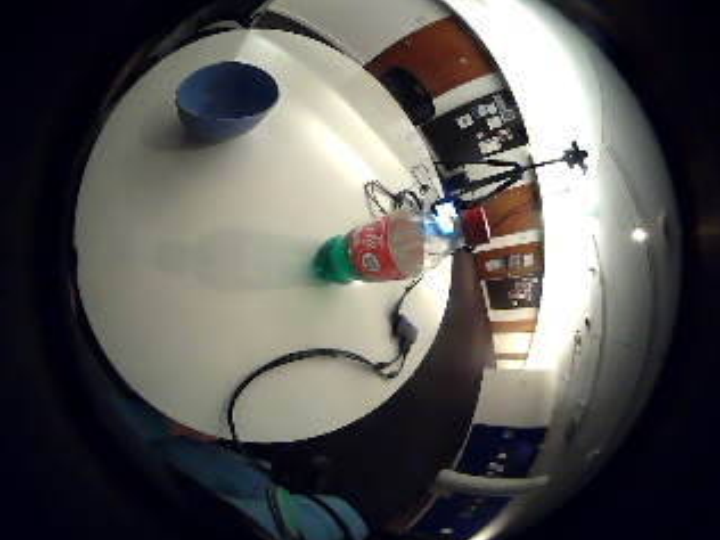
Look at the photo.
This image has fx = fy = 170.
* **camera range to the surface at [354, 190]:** 35.9 centimetres.
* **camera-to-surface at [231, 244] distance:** 18.2 centimetres.
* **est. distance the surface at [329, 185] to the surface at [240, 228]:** 19.0 centimetres.
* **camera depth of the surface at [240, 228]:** 19.2 centimetres.
